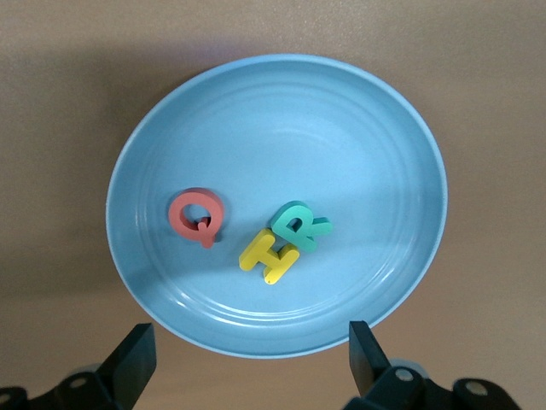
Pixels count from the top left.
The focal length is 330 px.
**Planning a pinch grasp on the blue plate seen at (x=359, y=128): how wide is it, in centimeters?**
18.8

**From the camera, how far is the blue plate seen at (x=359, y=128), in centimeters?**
18.7

